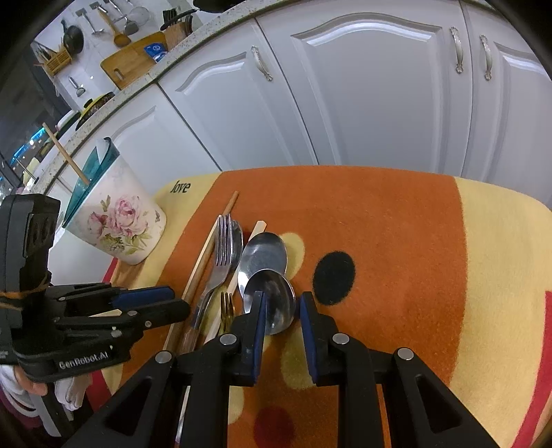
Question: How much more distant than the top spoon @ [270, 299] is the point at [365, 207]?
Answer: 28 millimetres

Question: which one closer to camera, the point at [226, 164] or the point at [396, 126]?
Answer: the point at [396, 126]

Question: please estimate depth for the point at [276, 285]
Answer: 124 millimetres

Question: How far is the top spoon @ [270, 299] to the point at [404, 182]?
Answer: 137 millimetres

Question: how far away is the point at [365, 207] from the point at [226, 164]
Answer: 802 millimetres

